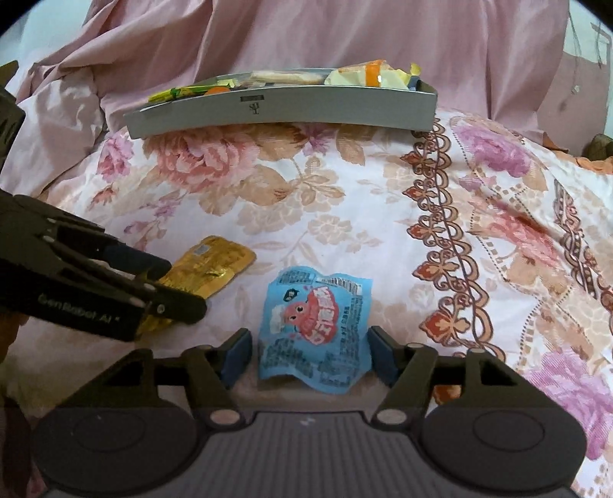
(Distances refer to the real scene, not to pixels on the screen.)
Length of the straight line joining pixel (x=477, y=310) and pixel (x=140, y=356)?
7.0 in
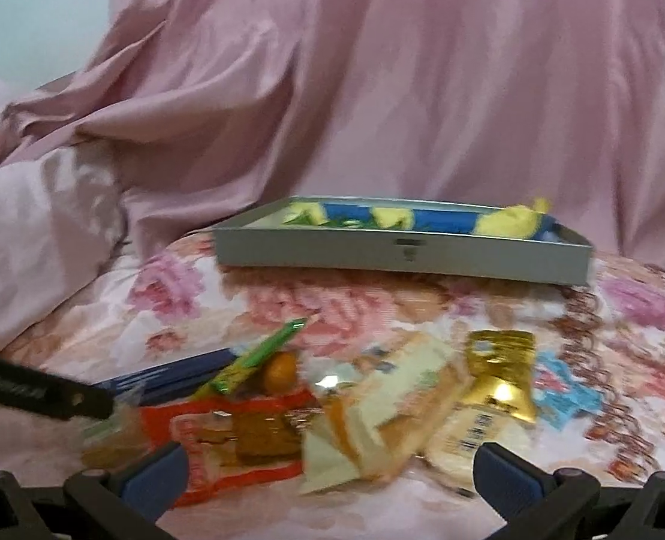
Length of the straight line joining pixel (x=505, y=361) and pixel (x=56, y=99)?
25.4 in
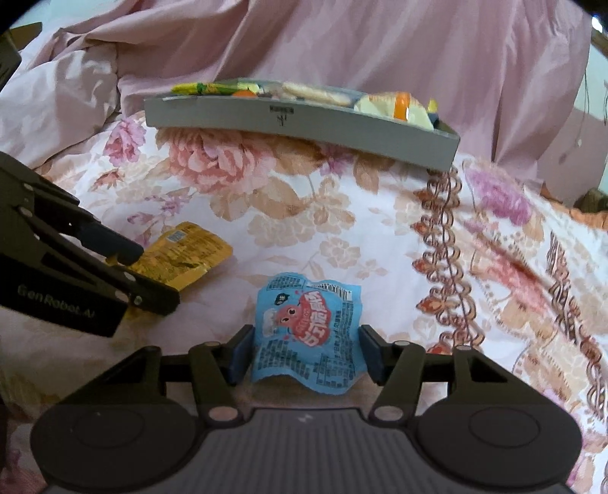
Length of the straight line joining pixel (x=301, y=351) and pixel (x=421, y=307)?
4.4 in
